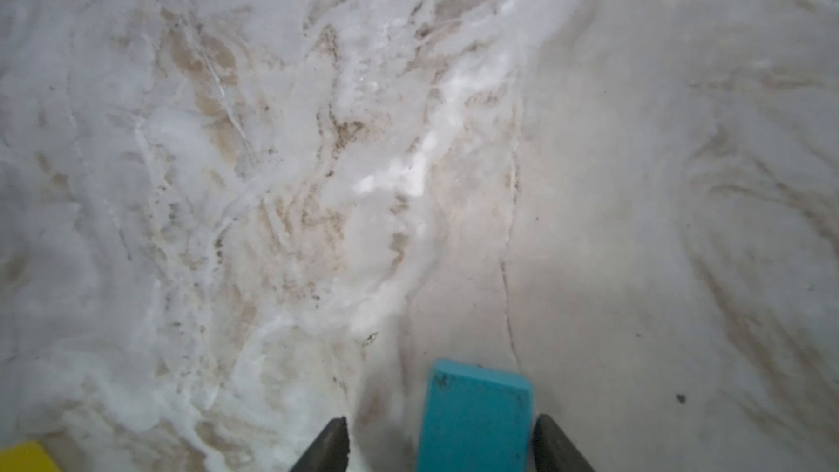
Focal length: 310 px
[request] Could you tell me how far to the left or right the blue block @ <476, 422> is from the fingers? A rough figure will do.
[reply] 1 cm to the right
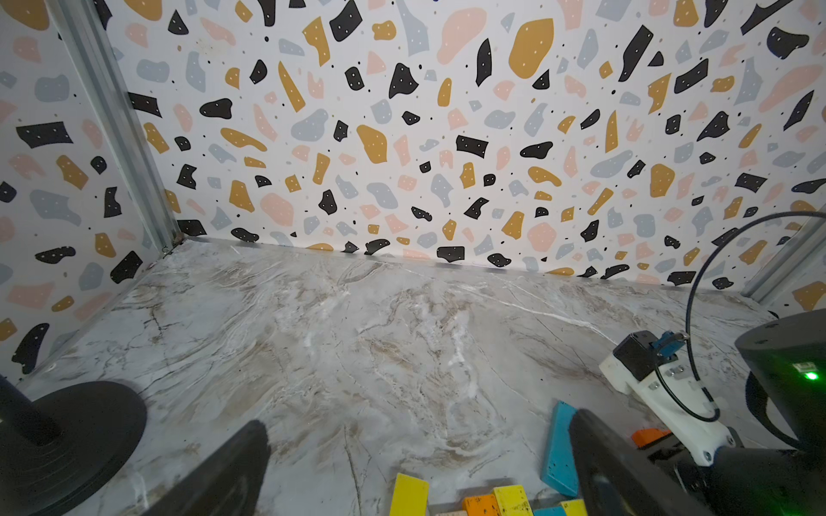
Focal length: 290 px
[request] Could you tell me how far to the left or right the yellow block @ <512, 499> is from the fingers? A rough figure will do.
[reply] 9 cm to the right
